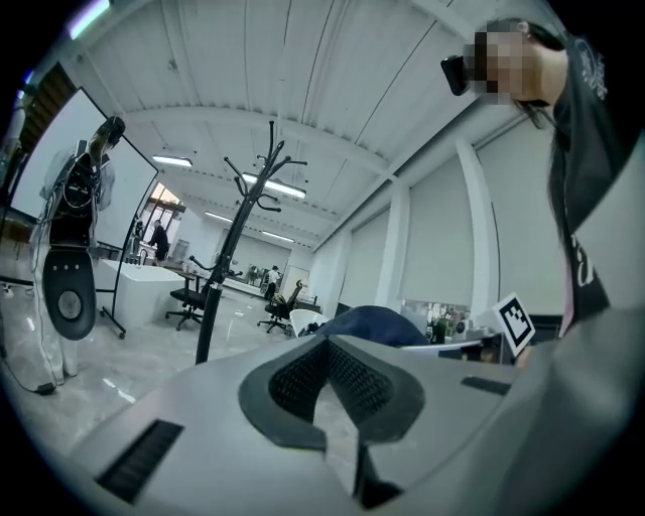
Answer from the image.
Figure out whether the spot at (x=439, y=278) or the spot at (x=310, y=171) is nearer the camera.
The spot at (x=439, y=278)
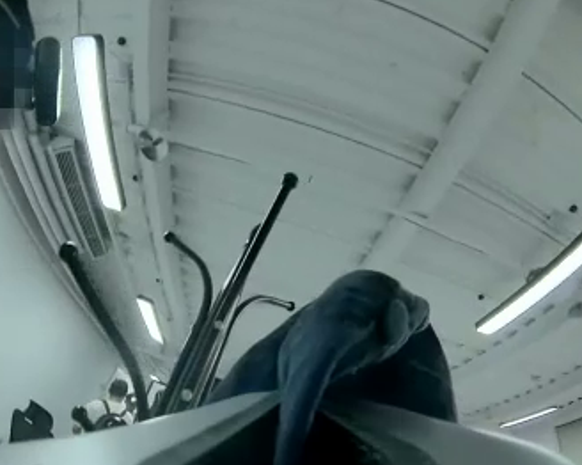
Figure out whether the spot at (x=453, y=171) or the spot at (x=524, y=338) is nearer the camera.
The spot at (x=453, y=171)
